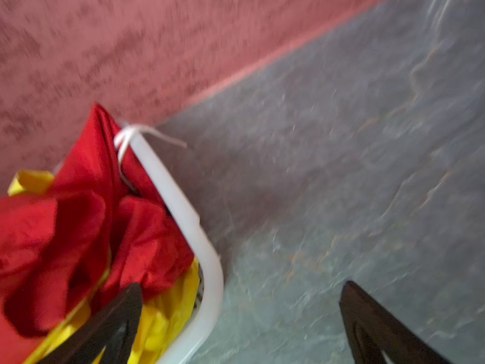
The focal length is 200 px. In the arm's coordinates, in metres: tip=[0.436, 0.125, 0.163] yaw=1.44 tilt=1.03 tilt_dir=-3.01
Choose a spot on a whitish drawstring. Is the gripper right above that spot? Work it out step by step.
Whitish drawstring: at (127, 135)
Going straight down, the gripper lands at: (291, 296)
Gap right in the image ≈ -0.142 m
Gap up in the image ≈ 0.150 m
Image right, in the arm's axes = (cos(yaw), sin(yaw)) = (cos(1.44), sin(1.44)) = (0.130, 0.991)
Image up, in the arm's axes = (-sin(yaw), cos(yaw)) = (-0.991, 0.130)
Move = gap right × image right + gap up × image up = -0.142 × (0.130, 0.991) + 0.150 × (-0.991, 0.130) = (-0.167, -0.121) m
Goal = tip + move = (0.436, 0.125) + (-0.167, -0.121) = (0.269, 0.004) m
Distance to move = √((-0.167)² + (-0.121)²) = 0.206 m
Lined up (within 0.02 m)? 0.206 ≥ 0.02, so no
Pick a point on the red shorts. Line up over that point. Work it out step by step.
Red shorts: at (29, 245)
Going straight down, the gripper lands at: (291, 296)
Gap right in the image ≈ -0.151 m
Gap up in the image ≈ 0.031 m
Image right, in the arm's axes = (cos(yaw), sin(yaw)) = (cos(1.44), sin(1.44)) = (0.130, 0.991)
Image up, in the arm's axes = (-sin(yaw), cos(yaw)) = (-0.991, 0.130)
Move = gap right × image right + gap up × image up = -0.151 × (0.130, 0.991) + 0.031 × (-0.991, 0.130) = (-0.050, -0.146) m
Goal = tip + move = (0.436, 0.125) + (-0.050, -0.146) = (0.386, -0.021) m
Distance to move = √((-0.050)² + (-0.146)²) = 0.154 m
Lined up before the move (within 0.02 m)? 0.154 ≥ 0.02, so no
